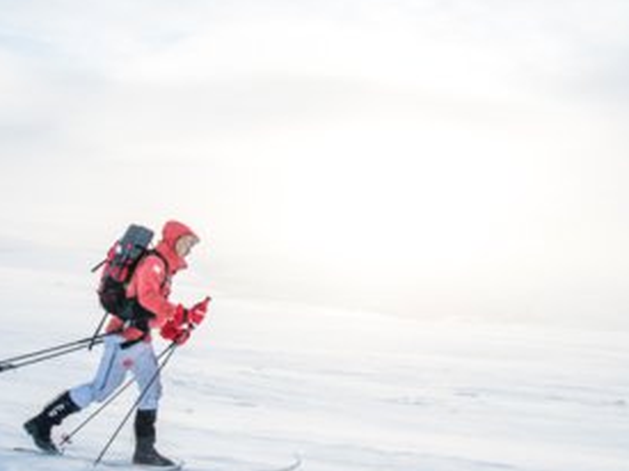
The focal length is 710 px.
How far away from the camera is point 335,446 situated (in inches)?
379

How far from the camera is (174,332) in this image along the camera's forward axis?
734cm

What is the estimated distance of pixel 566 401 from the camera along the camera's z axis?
761 inches

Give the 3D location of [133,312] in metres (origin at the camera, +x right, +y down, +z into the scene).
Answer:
(-1.98, 0.85, 7.48)

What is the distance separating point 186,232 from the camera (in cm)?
773

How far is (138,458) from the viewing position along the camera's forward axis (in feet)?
23.8

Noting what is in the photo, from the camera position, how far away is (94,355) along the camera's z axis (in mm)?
21871

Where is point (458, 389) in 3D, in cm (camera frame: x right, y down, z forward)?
(381, 425, 1951)

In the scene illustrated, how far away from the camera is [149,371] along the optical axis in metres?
7.53

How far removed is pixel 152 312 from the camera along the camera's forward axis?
7382 millimetres

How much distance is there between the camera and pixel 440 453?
9.93 meters
